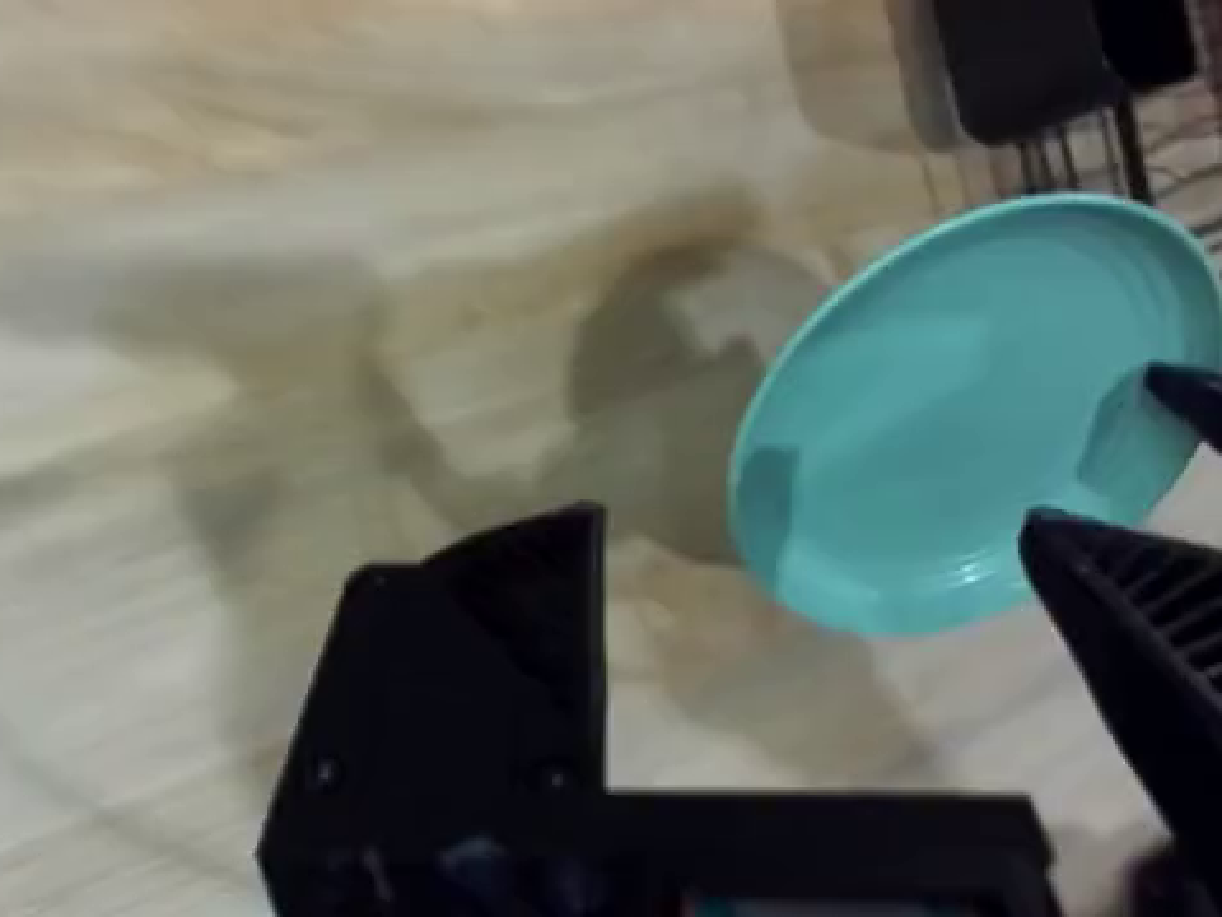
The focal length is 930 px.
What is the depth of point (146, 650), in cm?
37.2
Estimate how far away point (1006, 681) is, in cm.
55.4
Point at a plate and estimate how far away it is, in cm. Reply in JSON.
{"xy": [955, 411], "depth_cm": 32.6}
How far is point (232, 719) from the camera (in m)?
0.386
